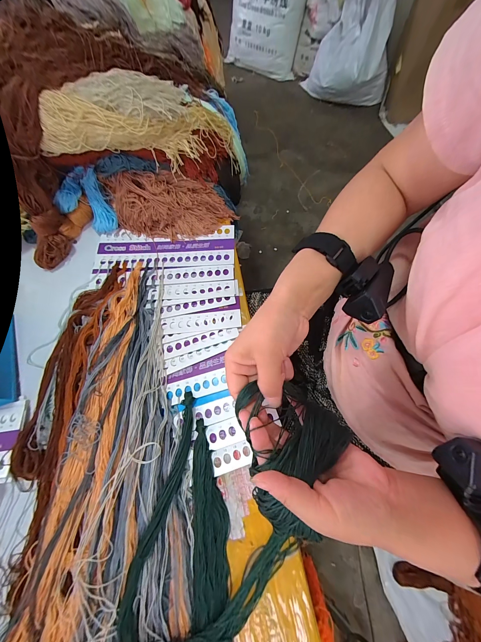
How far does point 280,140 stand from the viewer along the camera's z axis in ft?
3.889

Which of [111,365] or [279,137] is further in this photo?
[279,137]

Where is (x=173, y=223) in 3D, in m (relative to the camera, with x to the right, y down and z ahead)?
(-0.116, -0.169, 0.417)

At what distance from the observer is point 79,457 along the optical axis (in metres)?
0.301

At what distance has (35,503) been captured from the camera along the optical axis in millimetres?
303

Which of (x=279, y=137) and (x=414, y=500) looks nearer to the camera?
(x=414, y=500)

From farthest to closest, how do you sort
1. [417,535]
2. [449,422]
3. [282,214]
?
[282,214]
[449,422]
[417,535]

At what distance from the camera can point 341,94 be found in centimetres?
112.2

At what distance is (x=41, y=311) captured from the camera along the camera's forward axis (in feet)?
1.263

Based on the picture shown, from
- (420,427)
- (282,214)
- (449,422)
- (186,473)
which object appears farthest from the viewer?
(282,214)

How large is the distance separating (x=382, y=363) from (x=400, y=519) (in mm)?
158

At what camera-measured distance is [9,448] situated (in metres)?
0.310

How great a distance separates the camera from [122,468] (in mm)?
292

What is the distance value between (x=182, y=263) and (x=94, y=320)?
0.531 feet

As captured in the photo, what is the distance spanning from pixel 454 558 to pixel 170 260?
44.6 centimetres

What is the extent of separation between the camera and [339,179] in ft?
3.676

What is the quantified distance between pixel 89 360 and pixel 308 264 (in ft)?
1.059

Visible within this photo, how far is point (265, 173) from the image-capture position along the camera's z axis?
1.138 metres

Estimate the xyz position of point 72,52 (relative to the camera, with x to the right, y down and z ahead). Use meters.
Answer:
(-0.210, -0.335, 0.299)

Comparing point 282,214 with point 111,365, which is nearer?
point 111,365

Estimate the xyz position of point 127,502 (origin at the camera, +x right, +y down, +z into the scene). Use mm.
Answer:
(-133, 214, 283)

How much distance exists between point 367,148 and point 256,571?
1.396 m

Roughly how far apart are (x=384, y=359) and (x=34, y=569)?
0.463m
